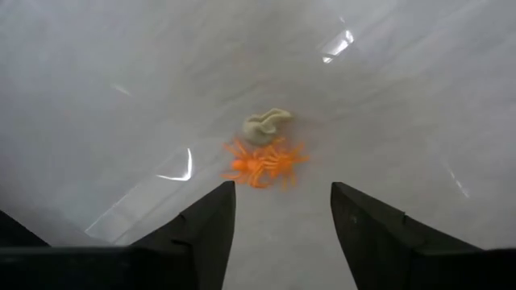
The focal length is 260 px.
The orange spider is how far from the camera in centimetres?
Approx. 14.7 cm
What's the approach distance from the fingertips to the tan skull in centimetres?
Approx. 3.8 cm
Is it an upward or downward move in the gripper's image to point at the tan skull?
Up
